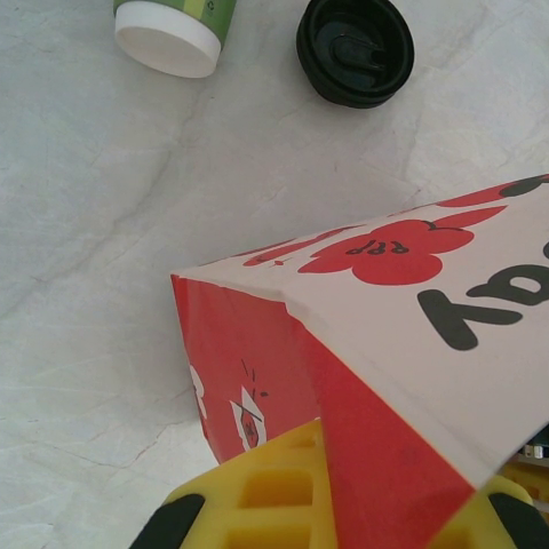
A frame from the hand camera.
- relative position of the loose lid at column 355, row 48 wrt fingertips in gripper coords
- 1.0 cm right; 7.9 cm up; 32.2 cm forward
